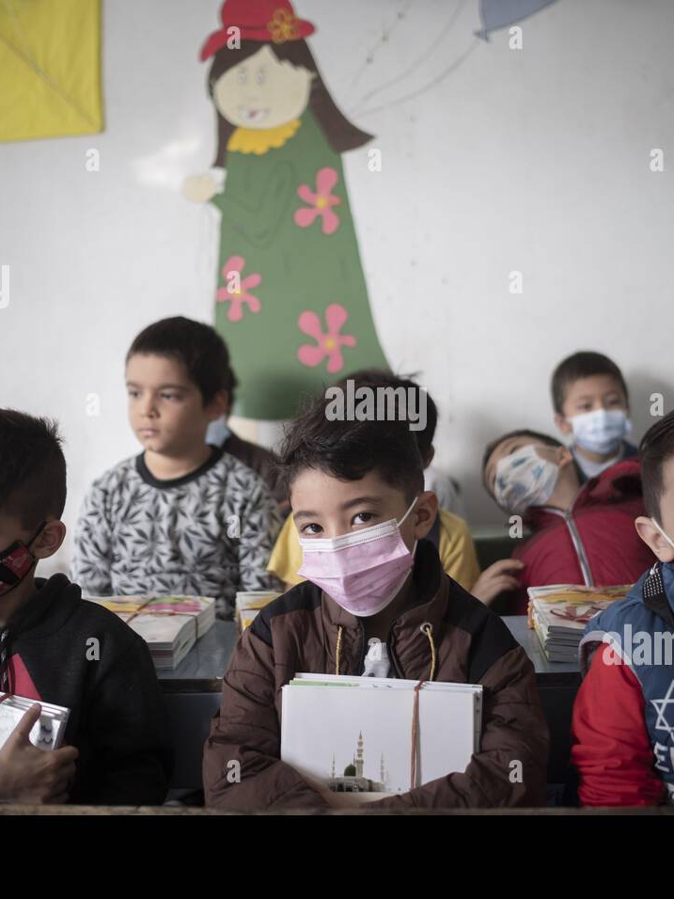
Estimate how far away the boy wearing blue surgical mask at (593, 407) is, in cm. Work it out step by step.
Edge pixels: (568, 356), (620, 461)
True size ≈ 32.5 cm
Size in the image = √((620 − 568)² + (461 − 356)²) = 117 px
Focal length ≈ 830 px
Distance from the camera = focal length × true size ÷ size in the image = 830 × 32.5 ÷ 117 = 230.6 cm
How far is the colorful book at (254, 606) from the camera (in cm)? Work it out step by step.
Edge pixels: (239, 631), (279, 591)
True size ≈ 9.0 cm
Size in the image = √((279 − 239)² + (631 − 591)²) = 57 px
Distance from the camera = focal length × true size ÷ size in the image = 830 × 9.0 ÷ 57 = 131.1 cm
